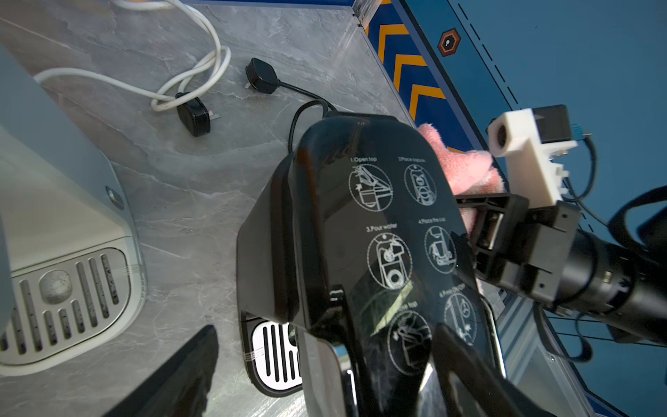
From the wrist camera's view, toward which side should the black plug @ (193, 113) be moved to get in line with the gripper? right
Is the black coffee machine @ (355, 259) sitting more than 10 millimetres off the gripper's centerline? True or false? True
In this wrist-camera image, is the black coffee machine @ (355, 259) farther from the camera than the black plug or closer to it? closer
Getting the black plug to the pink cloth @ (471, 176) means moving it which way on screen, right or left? right
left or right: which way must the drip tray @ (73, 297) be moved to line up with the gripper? right
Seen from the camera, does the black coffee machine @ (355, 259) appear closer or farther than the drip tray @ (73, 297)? closer
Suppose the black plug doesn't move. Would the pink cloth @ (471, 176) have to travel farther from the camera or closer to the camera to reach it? farther
